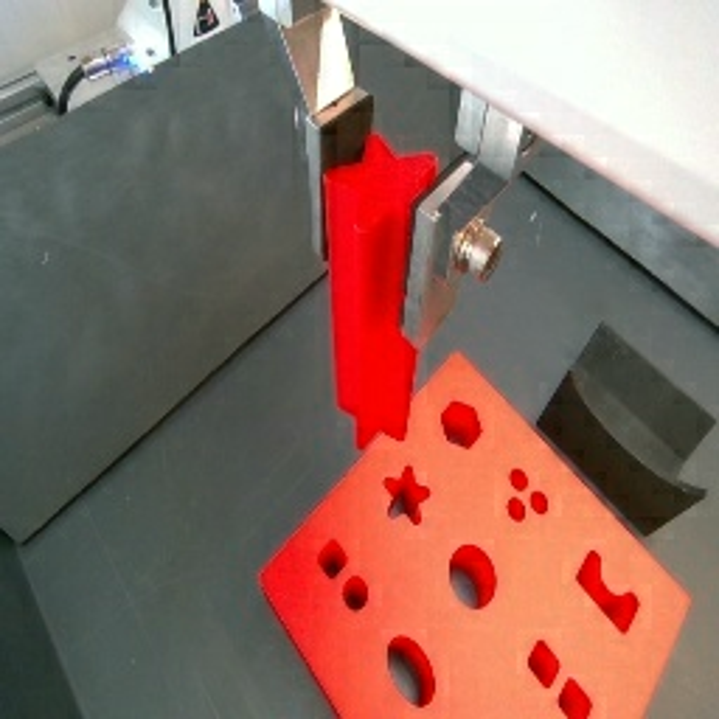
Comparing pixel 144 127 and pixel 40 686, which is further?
pixel 144 127

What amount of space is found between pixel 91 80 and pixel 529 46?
752mm

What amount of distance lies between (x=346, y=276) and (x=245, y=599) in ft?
0.940

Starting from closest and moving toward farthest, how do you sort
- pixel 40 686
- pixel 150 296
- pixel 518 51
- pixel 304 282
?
pixel 518 51 → pixel 40 686 → pixel 150 296 → pixel 304 282

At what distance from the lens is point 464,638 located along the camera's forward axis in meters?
0.307

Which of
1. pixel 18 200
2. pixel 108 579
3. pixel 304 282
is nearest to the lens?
pixel 18 200

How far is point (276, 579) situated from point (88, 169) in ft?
0.949

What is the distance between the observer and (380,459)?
1.189 feet

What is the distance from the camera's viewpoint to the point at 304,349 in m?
0.465

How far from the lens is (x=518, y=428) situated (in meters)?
0.378

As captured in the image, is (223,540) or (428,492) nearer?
(428,492)

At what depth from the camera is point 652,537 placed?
1.287 ft

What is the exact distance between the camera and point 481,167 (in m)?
0.109

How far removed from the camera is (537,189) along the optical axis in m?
0.585

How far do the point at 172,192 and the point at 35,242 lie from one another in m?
0.112

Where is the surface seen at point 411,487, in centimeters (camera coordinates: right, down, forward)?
(5.0, 7.7, 36.3)

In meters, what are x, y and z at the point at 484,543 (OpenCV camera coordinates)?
(0.102, 0.104, 0.336)

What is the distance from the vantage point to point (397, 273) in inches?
5.51

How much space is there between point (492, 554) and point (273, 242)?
12.09 inches

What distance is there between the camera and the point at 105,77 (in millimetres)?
647

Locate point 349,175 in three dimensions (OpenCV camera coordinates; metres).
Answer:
(0.000, -0.043, 0.135)

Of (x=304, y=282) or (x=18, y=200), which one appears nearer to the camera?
(x=18, y=200)

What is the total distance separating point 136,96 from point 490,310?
1.261 ft
